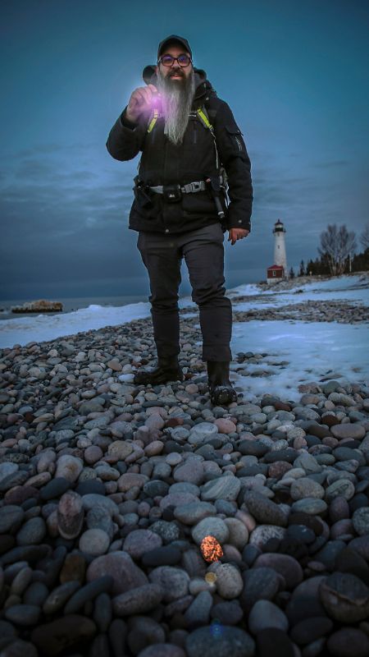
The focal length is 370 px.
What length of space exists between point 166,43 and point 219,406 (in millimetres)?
2715

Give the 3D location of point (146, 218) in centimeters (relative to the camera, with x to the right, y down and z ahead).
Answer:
(-31, -89, 300)

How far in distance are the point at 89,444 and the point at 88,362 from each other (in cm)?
225

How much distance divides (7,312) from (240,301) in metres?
10.7

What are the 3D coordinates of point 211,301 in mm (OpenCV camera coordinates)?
(214, -207, 2865)

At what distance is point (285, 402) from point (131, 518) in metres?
1.56

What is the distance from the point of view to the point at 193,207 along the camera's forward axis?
2799 millimetres

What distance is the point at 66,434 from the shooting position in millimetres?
2115

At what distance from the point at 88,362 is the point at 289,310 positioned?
8002 mm

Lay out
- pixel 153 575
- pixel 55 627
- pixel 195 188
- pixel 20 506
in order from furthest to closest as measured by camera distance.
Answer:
1. pixel 195 188
2. pixel 20 506
3. pixel 153 575
4. pixel 55 627

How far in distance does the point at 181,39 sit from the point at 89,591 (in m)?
3.33

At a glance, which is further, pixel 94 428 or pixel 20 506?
pixel 94 428

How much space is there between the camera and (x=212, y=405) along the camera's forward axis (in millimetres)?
2688

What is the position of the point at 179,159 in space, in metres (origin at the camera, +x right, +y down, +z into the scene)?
(-0.04, -1.29, 2.82)

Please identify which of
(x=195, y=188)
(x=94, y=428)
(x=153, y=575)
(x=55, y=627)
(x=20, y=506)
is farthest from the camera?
(x=195, y=188)

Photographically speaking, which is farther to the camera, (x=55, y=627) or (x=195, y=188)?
(x=195, y=188)

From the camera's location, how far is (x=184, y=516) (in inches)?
52.6

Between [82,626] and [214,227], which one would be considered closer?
[82,626]

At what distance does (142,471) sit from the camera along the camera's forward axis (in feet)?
5.60

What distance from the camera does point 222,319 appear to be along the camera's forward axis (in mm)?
2832

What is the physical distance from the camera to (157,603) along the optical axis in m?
0.98

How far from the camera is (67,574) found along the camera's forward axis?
107 centimetres

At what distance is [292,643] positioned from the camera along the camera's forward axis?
863 mm
